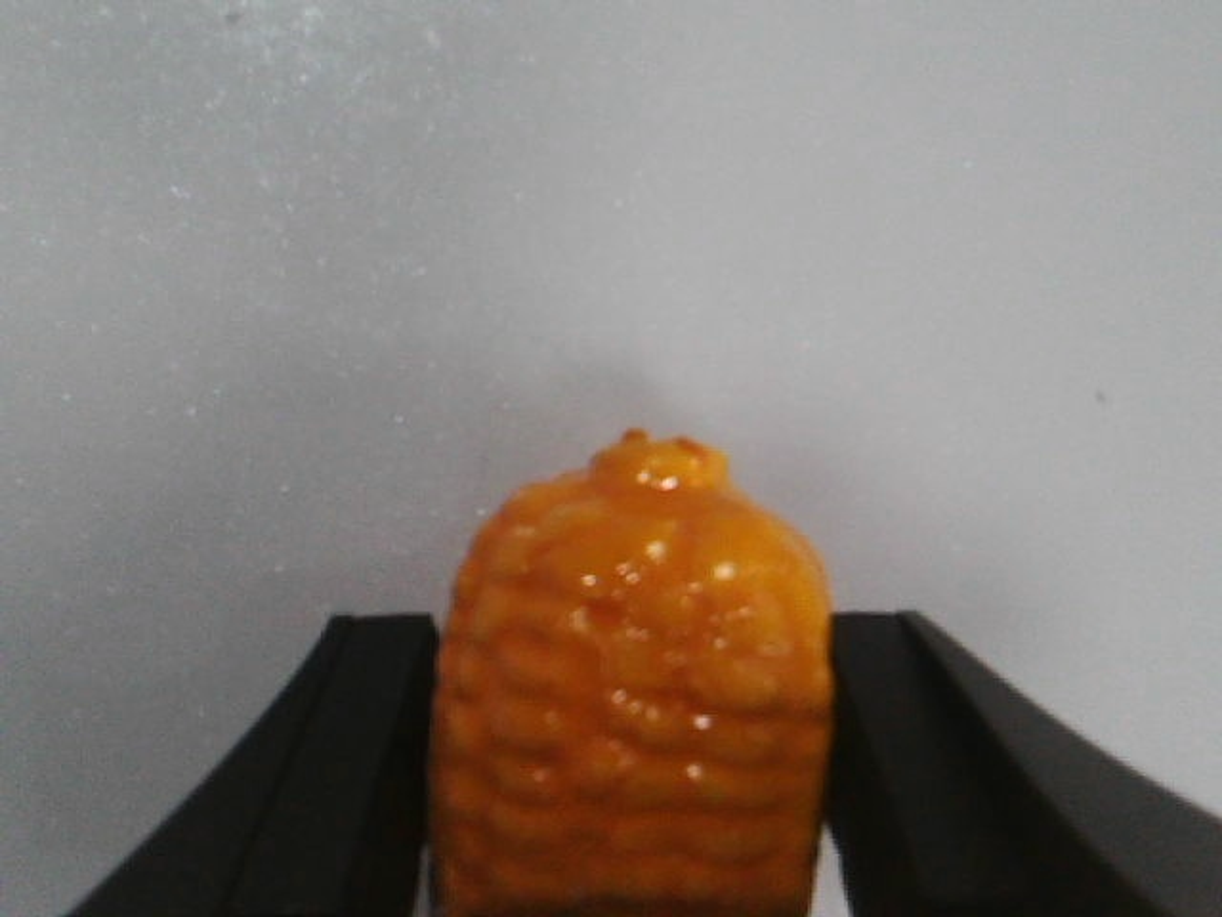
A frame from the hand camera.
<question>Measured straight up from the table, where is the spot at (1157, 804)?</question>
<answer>61mm</answer>
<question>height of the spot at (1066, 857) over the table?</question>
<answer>62mm</answer>
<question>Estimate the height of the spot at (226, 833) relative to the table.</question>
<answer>53mm</answer>
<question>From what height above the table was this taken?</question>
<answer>133mm</answer>
